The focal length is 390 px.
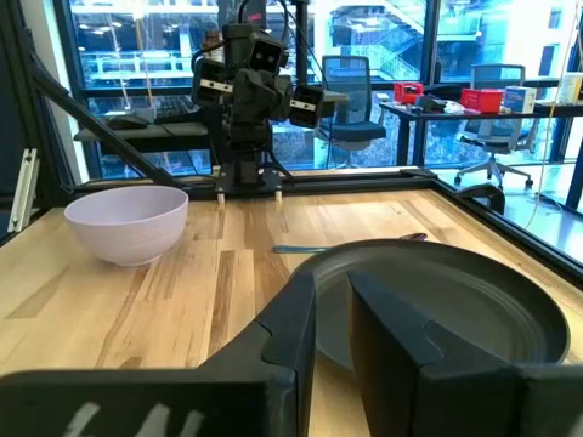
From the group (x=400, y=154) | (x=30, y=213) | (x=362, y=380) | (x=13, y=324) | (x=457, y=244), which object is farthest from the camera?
(x=400, y=154)

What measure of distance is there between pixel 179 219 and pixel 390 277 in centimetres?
27.1

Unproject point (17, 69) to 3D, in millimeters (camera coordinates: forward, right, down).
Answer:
(645, -445, -242)

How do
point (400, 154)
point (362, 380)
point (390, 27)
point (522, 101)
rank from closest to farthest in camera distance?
point (362, 380) < point (522, 101) < point (400, 154) < point (390, 27)

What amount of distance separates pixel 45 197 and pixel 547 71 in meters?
4.505

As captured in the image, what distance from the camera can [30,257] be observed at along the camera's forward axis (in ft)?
1.777

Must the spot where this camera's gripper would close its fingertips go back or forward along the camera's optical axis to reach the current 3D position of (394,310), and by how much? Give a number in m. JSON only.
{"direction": "back", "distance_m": 0.030}

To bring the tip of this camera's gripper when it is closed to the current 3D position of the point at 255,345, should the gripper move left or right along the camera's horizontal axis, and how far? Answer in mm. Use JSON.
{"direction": "left", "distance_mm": 18}

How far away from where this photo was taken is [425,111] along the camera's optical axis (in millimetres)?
2659

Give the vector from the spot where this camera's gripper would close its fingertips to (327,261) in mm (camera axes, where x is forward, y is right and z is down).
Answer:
(348, 29, 31)

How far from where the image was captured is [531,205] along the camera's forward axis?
3308 millimetres

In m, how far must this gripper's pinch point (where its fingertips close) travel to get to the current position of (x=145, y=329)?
0.338

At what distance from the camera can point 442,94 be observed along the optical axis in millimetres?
2936

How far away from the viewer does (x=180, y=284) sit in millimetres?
472

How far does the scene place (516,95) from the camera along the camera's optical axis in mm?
2477

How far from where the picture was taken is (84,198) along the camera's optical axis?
536 millimetres

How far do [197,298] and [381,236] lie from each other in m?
0.292

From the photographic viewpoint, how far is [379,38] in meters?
3.553

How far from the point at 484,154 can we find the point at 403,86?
1.482 metres

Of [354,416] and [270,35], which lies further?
[270,35]

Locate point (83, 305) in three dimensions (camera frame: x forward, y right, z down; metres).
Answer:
(0.433, -0.228, 0.095)

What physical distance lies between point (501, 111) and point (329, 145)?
4.652 ft

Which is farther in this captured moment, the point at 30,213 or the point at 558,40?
the point at 558,40

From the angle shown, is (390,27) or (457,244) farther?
(390,27)

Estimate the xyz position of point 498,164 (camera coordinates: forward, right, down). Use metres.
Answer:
(3.767, 1.999, -0.522)

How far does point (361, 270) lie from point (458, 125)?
376.9 centimetres

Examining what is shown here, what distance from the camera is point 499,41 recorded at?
370.0cm
